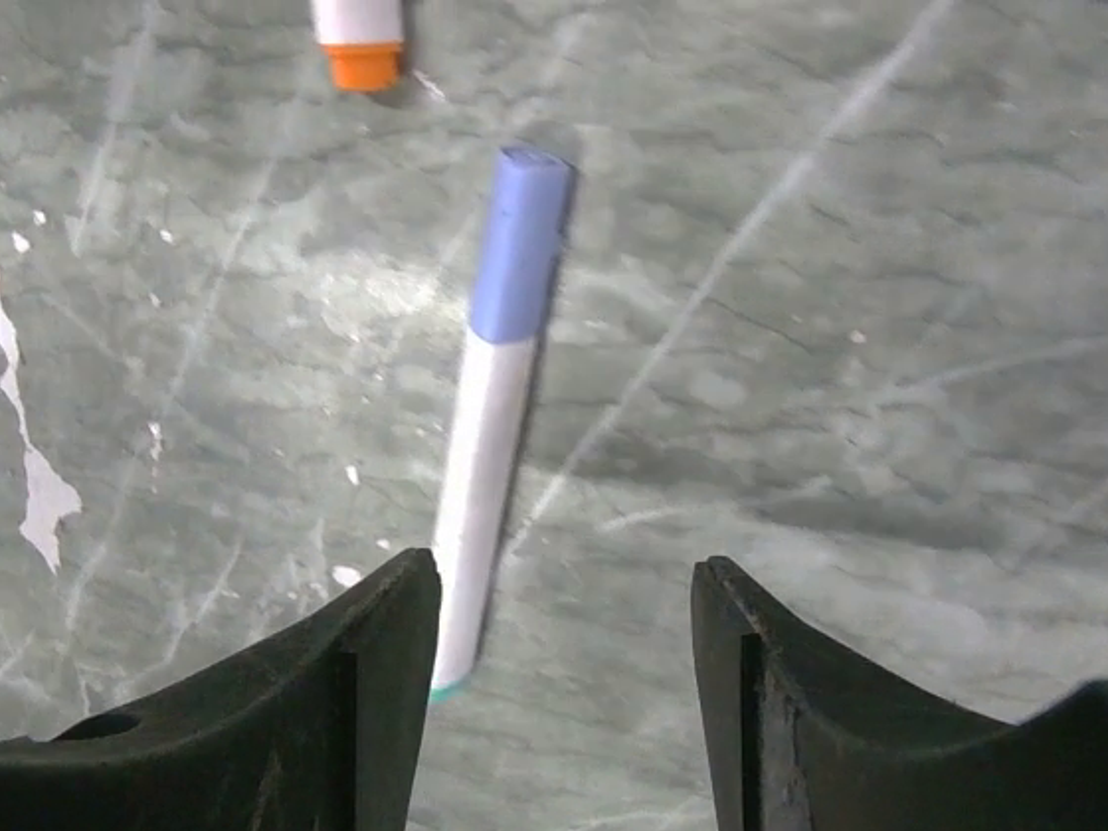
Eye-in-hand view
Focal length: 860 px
Query: How much is the width of the white pen @ (485, 446), in mm? A rough figure will do. Format: JSON
Result: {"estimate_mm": 14}
Query: Along the viewing direction, how far away is the orange-ended pen @ (361, 48), in mm? A rough figure will do. Format: JSON
Result: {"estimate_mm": 129}
Query: distance camera the white pen @ (485, 446)
(in mm) A rough figure will do. Format: JSON
Result: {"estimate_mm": 167}
